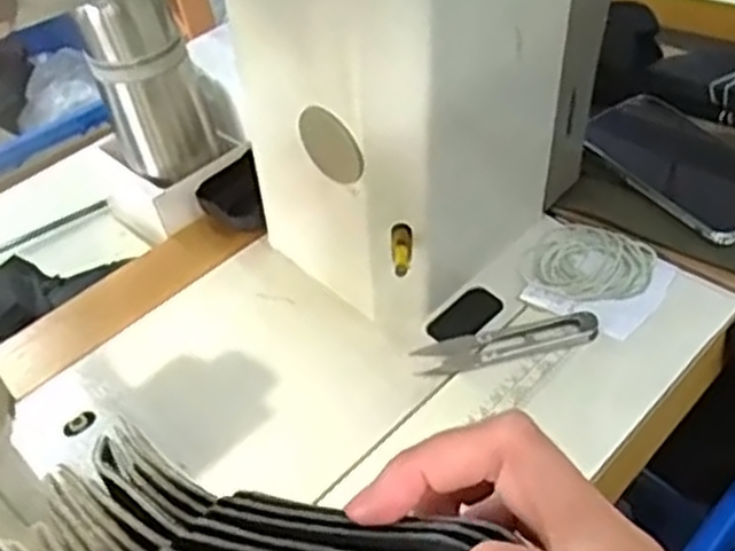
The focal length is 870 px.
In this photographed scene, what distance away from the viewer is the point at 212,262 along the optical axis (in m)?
0.617

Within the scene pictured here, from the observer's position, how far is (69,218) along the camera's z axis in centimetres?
71.6

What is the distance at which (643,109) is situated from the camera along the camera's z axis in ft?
2.189

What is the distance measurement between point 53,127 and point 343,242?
87.1 cm

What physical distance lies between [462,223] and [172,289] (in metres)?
0.203

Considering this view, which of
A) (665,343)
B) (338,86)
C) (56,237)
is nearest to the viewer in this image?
(338,86)

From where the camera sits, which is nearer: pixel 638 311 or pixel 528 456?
pixel 528 456

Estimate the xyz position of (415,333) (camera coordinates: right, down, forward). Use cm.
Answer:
(3.1, 3.8, 56.0)

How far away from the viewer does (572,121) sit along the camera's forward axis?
1.910ft

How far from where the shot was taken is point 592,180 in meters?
0.631

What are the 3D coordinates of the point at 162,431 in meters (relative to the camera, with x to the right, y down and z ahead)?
(-0.118, 0.091, 0.526)

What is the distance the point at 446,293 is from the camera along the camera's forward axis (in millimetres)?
584

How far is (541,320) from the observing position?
1.812 feet

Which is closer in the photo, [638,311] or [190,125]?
[638,311]

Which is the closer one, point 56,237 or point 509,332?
point 509,332

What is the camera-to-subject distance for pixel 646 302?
550mm

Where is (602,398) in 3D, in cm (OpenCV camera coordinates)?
(14.1, 7.4, 51.4)

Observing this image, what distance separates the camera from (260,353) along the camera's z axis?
55.4 cm

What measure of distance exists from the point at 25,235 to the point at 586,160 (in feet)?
1.429

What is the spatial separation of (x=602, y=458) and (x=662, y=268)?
0.481 ft

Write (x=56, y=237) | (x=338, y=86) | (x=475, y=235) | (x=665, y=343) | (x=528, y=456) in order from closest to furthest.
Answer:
(x=528, y=456) < (x=338, y=86) < (x=665, y=343) < (x=475, y=235) < (x=56, y=237)

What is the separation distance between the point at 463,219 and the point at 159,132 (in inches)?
8.94

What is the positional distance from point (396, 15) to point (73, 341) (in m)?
0.319
